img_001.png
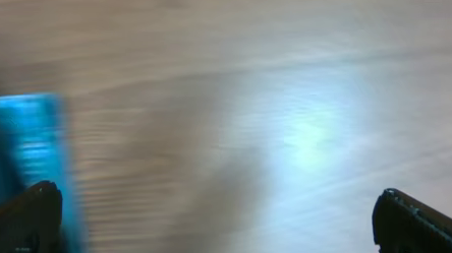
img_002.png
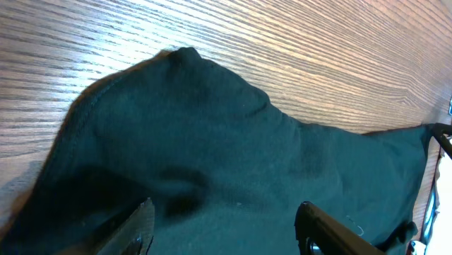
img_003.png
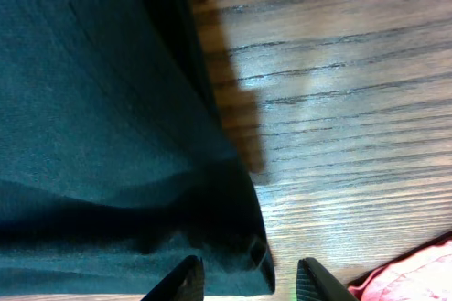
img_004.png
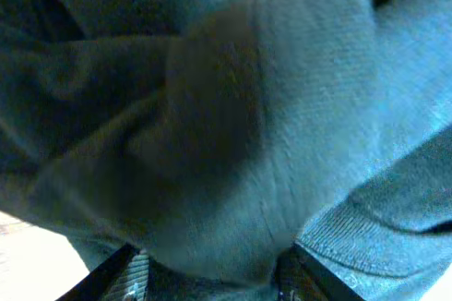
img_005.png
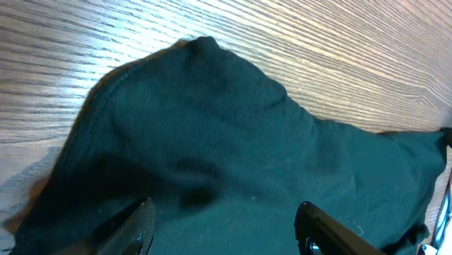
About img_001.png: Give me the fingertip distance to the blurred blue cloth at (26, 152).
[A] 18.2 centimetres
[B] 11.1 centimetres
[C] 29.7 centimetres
[C]
